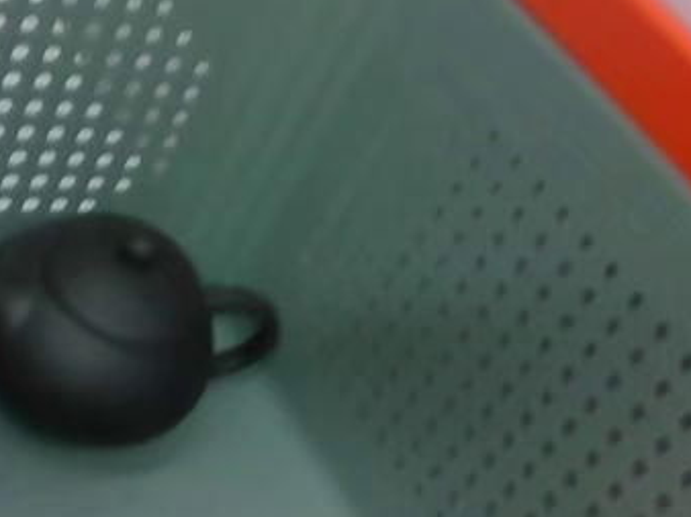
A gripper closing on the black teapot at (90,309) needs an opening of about 7 cm.
